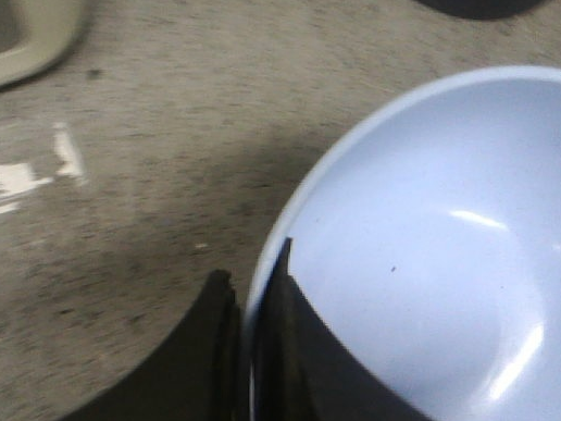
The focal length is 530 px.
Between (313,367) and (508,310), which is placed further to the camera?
(508,310)

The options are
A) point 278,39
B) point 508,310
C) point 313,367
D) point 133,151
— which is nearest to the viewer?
point 313,367

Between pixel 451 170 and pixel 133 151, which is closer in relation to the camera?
pixel 451 170

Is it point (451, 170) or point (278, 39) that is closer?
point (451, 170)

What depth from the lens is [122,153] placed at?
26.8 centimetres

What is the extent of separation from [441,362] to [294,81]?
18.1cm

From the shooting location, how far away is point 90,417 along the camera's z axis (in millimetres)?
66

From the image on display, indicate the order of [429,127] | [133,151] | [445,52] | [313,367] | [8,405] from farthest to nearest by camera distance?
[445,52], [133,151], [8,405], [429,127], [313,367]

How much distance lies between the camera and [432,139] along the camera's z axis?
0.498ft

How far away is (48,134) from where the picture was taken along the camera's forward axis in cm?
26.2

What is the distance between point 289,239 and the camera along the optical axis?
0.13 metres

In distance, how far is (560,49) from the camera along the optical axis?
0.34m

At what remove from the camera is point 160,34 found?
290 millimetres

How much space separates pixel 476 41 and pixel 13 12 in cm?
26.1

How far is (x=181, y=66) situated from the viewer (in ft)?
0.94

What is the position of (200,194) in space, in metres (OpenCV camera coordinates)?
(-0.041, -0.008, 0.271)

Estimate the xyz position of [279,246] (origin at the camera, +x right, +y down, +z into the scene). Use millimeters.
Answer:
(0, 8, 126)

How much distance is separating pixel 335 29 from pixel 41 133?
0.17m

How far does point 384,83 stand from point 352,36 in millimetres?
34

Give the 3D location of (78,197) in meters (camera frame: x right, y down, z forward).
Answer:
(-0.098, -0.006, 0.257)

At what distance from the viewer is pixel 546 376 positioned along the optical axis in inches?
6.89

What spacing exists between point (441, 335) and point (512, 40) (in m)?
0.24

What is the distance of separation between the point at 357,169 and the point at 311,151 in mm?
144
